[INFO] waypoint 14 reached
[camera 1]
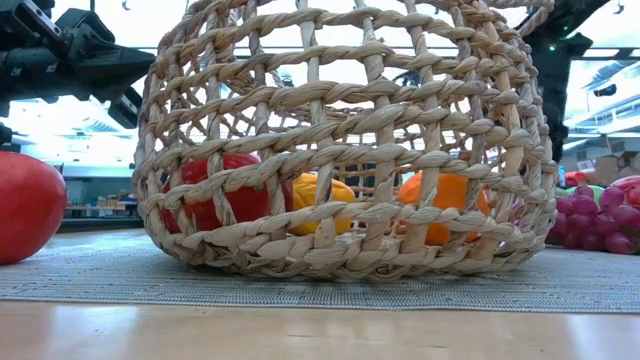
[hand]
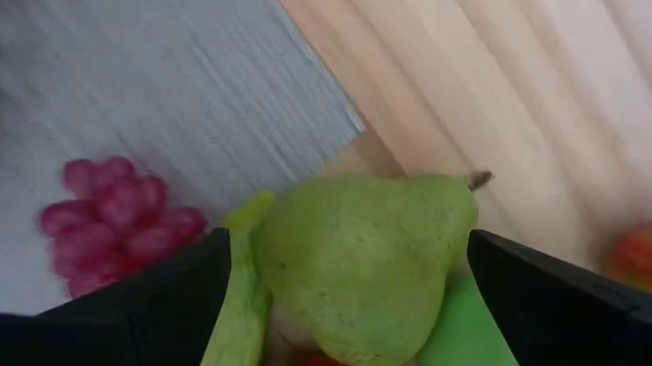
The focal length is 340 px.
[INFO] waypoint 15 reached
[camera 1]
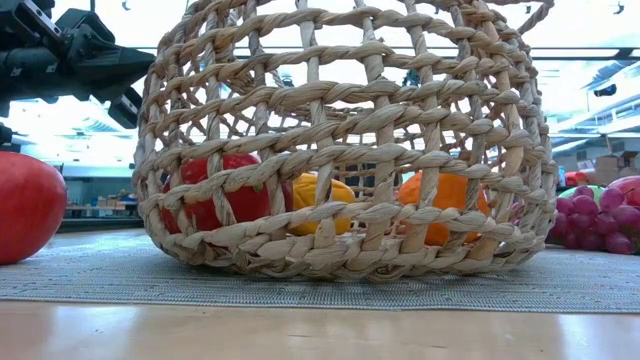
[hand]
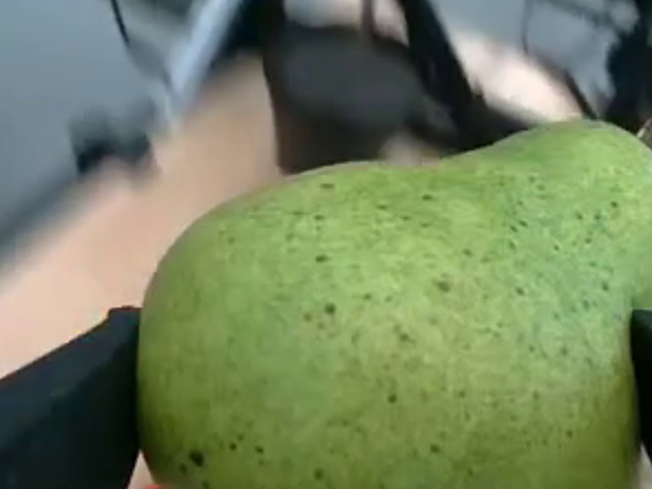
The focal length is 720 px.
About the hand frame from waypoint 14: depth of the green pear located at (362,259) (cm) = 12.1
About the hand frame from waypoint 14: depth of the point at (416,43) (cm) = 16.2
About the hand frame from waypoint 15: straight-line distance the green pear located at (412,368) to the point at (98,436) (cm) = 3.8
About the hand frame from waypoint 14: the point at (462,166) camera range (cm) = 17.1
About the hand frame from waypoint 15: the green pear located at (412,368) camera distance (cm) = 8.4
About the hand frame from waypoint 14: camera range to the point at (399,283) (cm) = 12.4
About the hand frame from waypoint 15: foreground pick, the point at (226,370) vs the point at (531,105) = point at (226,370)
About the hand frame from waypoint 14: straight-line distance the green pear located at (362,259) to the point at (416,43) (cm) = 10.8
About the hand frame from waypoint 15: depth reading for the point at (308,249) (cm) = 9.2
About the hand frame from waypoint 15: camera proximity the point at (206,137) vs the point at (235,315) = point at (235,315)
